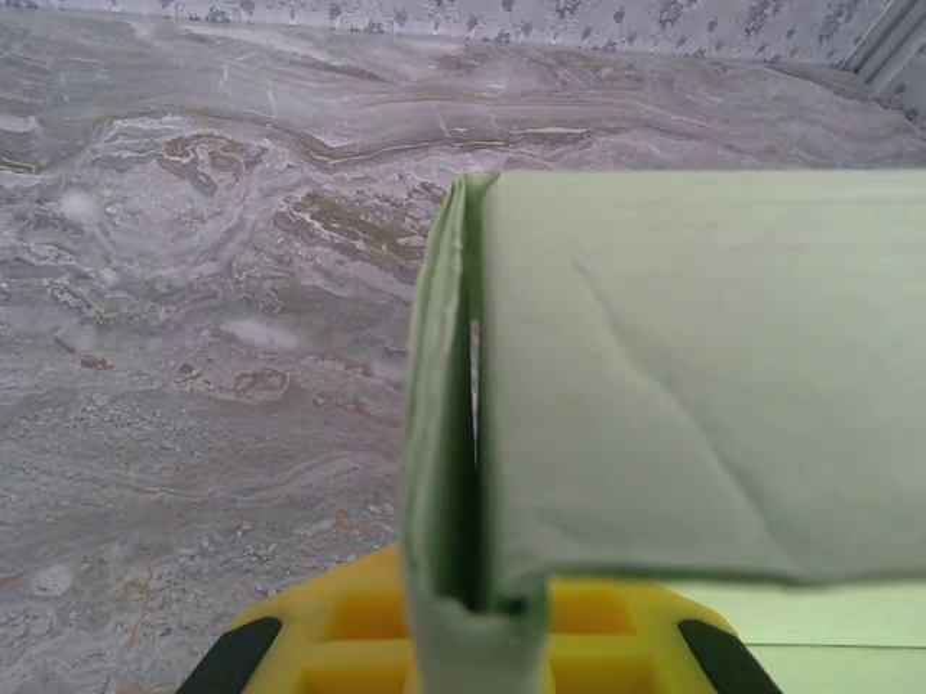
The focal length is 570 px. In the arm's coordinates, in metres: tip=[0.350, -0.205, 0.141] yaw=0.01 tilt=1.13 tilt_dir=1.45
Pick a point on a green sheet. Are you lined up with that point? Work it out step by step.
Green sheet: at (702, 340)
Where the gripper would land if lowered vertically: (381, 675)
Gap right in the picture: about 0.013 m
Gap up in the picture: about 0.010 m
Picture right, in the arm's axes = (cos(yaw), sin(yaw)) = (cos(0.01), sin(0.01)) = (1.000, 0.010)
Picture up, in the arm's axes = (-sin(yaw), cos(yaw)) = (-0.010, 1.000)
Move = gap right * picture right + gap up * picture up = 0.013 * (1.000, 0.010) + 0.010 * (-0.010, 1.000) = (0.013, 0.010) m
New position = tip + move = (0.350, -0.205) + (0.013, 0.010) = (0.363, -0.195) m
Length of the move = sqrt(0.013^2 + 0.010^2) = 0.016 m
Lined up (within 0.02 m)? 0.016 < 0.02, so yes
